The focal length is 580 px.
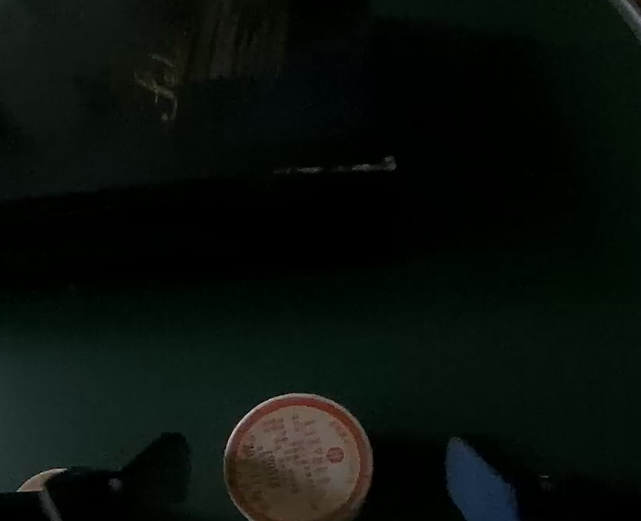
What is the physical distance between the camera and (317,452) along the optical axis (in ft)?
0.49

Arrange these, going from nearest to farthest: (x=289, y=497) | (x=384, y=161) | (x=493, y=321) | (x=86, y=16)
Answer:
(x=289, y=497), (x=384, y=161), (x=493, y=321), (x=86, y=16)

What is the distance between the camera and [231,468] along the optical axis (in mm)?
148

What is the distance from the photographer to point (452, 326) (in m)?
0.20

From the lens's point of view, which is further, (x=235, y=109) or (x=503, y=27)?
(x=503, y=27)

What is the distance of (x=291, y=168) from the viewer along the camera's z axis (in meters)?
0.18

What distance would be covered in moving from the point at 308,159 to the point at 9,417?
0.454 ft

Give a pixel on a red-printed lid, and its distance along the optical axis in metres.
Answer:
[299, 476], 0.146 metres

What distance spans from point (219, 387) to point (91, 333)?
5.5 centimetres

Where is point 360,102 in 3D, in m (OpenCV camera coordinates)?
(0.013, -0.053, 0.192)

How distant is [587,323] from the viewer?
193 mm

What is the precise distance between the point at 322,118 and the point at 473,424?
0.358 ft

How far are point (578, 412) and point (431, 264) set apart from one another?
0.244 ft

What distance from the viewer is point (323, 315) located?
0.659 ft

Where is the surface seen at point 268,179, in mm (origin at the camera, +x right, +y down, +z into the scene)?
(-16, -25, 177)

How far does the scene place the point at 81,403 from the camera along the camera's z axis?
0.612ft

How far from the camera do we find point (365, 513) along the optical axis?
0.16 meters

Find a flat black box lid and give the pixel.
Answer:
[136,125]

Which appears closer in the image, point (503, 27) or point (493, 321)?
point (493, 321)
